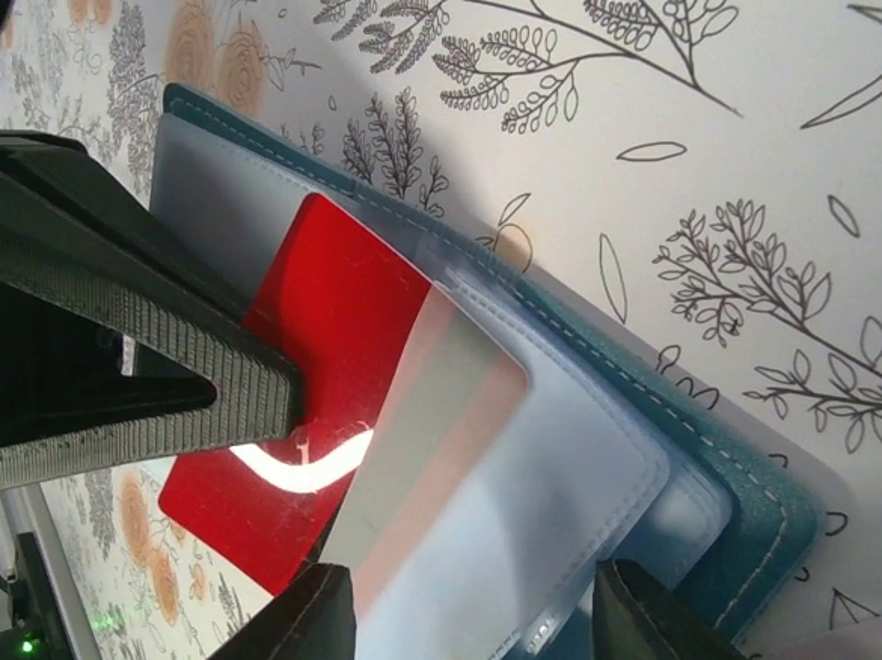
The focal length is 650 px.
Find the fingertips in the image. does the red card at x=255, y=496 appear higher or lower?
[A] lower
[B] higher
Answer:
B
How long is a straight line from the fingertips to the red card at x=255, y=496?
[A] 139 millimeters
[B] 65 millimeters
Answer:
B
